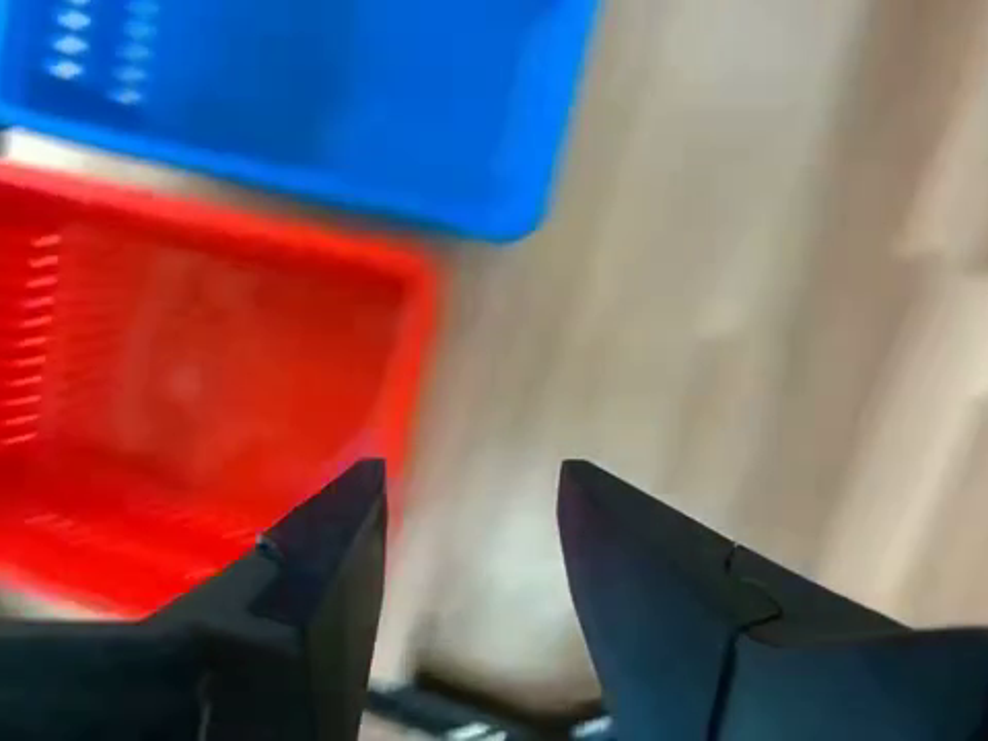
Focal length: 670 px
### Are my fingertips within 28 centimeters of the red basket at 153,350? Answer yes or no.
Yes.

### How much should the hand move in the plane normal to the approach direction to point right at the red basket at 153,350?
Move the gripper 12.1 centimeters left and 2.7 centimeters down.

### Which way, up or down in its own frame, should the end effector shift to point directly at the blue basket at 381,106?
You'd move up.

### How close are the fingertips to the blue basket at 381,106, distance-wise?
I'd put it at 16.6 centimeters.

